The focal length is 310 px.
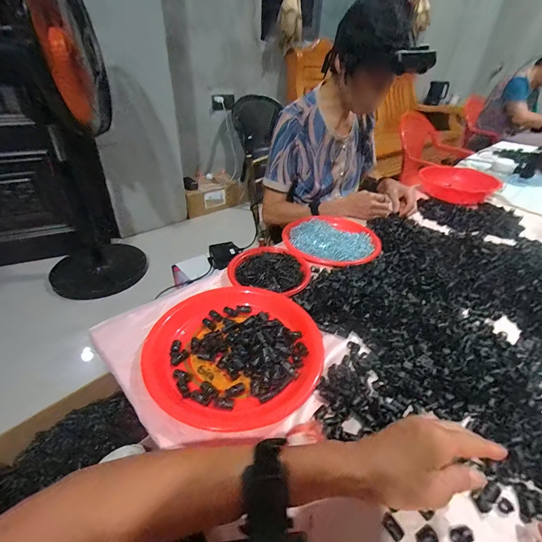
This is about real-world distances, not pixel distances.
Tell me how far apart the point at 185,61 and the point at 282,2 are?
2.086 ft

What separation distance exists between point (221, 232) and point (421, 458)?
1.76 m

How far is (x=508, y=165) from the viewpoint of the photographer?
1.02 meters

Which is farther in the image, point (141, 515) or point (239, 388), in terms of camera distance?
point (239, 388)

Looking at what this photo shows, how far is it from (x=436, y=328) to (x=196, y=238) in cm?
157.5

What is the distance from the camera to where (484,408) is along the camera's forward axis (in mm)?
395

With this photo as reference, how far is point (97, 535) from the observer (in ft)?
0.71

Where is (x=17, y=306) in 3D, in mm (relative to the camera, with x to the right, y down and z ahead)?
(-1081, 152, 1313)

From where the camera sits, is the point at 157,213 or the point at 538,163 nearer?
the point at 538,163

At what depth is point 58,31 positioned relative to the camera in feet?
2.57

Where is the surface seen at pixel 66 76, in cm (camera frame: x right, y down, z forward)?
(-56.3, -53.6, 84.7)

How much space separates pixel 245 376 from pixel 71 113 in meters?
1.02

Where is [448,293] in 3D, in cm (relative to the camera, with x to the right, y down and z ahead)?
(33.6, 4.2, 58.3)

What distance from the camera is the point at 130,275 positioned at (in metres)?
1.55

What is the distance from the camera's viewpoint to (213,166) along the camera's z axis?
1974 mm

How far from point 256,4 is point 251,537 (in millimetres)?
2113

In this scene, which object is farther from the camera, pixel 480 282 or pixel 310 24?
pixel 310 24

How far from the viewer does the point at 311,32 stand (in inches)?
74.29

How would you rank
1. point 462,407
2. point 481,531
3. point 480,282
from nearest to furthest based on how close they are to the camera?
1. point 481,531
2. point 462,407
3. point 480,282

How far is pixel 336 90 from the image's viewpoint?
2.610ft

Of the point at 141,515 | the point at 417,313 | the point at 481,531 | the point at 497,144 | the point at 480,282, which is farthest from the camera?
the point at 497,144

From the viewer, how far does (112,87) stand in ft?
3.63

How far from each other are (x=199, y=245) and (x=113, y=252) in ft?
1.80
